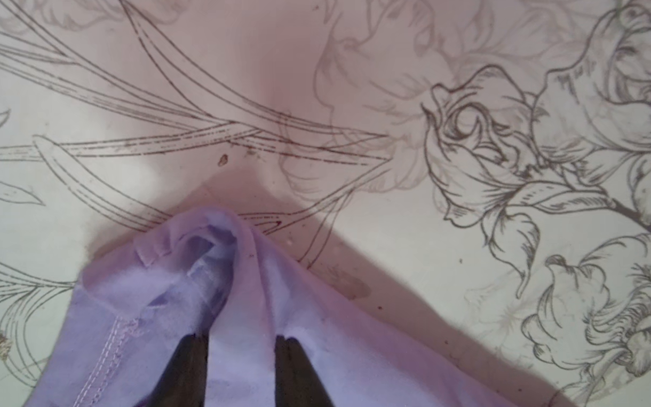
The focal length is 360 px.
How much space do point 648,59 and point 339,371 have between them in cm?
13.8

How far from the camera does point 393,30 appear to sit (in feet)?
0.35

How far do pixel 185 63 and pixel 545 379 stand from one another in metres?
0.20

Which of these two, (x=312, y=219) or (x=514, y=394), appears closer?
(x=312, y=219)

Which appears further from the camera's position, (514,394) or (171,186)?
(514,394)

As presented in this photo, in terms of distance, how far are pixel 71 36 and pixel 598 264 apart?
203mm

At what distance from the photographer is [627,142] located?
150 millimetres

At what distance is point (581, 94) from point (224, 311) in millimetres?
132

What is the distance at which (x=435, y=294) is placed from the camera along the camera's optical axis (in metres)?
0.16

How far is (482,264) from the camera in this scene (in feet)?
0.51

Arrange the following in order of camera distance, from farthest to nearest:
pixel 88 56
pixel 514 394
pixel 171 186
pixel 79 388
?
pixel 514 394 > pixel 79 388 > pixel 171 186 > pixel 88 56

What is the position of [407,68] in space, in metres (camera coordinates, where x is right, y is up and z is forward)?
(0.023, 0.038, 0.112)

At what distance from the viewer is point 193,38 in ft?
0.29

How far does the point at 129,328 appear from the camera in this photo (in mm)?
119

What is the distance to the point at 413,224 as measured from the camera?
0.455ft

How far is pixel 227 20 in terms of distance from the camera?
90mm

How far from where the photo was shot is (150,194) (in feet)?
0.34

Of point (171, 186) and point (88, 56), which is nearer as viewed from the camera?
point (88, 56)

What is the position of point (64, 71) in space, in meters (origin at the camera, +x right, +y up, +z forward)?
(-0.070, 0.033, 0.081)

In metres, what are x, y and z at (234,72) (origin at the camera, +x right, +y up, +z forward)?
(-0.026, 0.035, 0.096)

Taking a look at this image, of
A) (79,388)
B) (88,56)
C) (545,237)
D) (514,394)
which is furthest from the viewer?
(514,394)

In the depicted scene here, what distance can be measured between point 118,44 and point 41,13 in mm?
20

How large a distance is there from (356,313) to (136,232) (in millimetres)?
81
